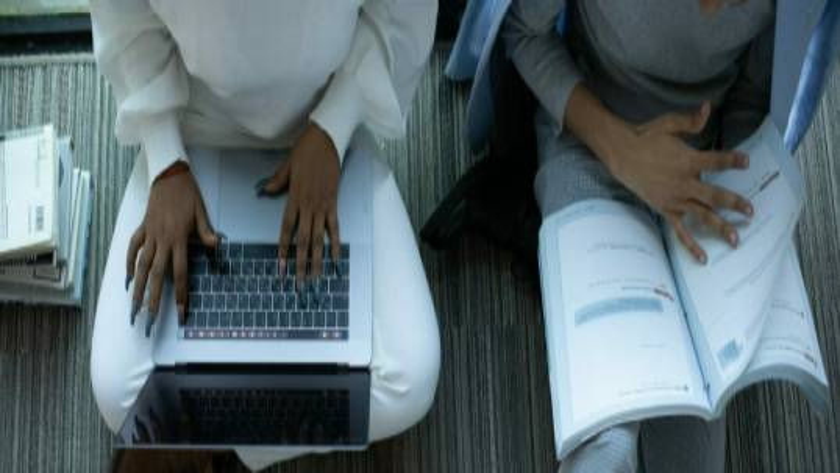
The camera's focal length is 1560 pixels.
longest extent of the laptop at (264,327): 39cm
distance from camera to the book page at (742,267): 180cm
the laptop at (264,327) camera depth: 190cm
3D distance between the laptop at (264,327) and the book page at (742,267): 58cm
